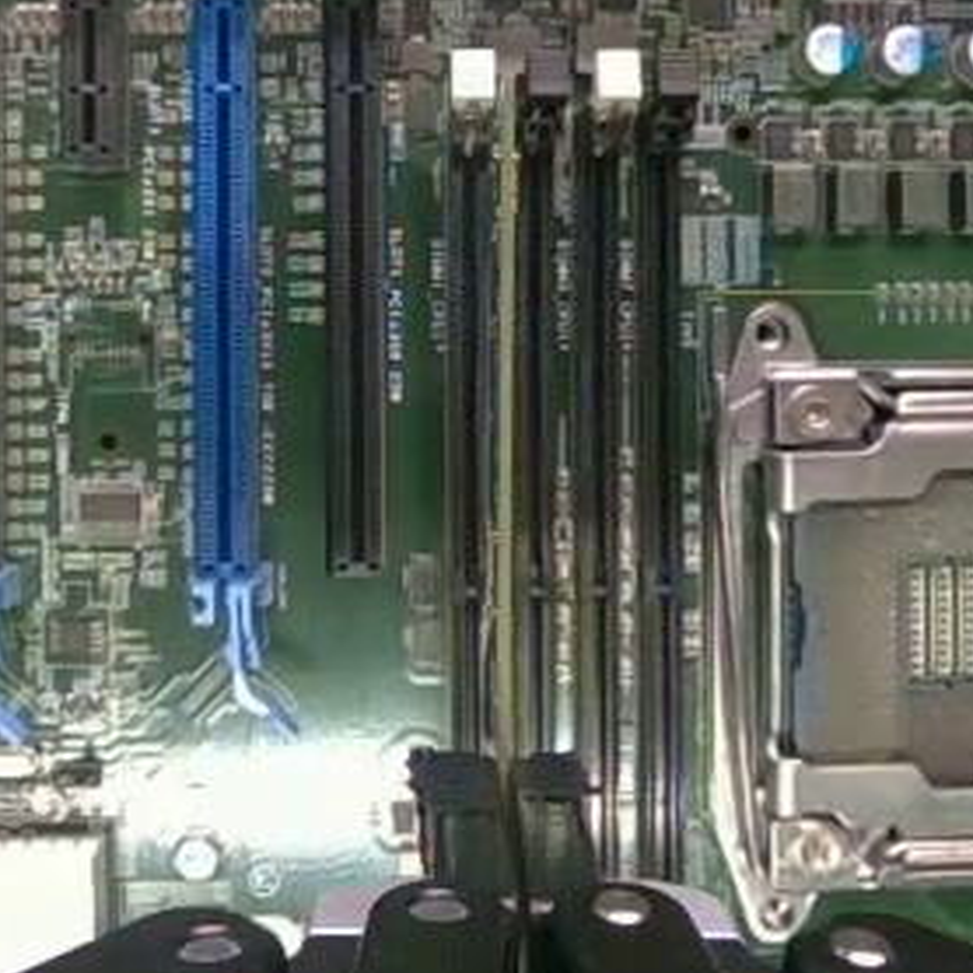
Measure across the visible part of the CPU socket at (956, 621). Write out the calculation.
Actual span ≈ 8.3 cm
Opposite edges: (949, 367), (965, 881)
Span in pixels = √((965 - 949)² + (881 - 367)²) = 514 px
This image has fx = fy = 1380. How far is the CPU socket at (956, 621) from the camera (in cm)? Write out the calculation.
Depth = focal length × actual span / span in pixels = 1380 × 8.3 / 514 = 22.3 cm
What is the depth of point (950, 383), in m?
0.221
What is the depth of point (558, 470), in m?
0.221
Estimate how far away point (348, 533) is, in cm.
21.9
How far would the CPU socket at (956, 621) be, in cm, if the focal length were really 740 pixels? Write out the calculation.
Depth = focal length × actual span / span in pixels = 740 × 8.3 / 514 = 11.9 cm
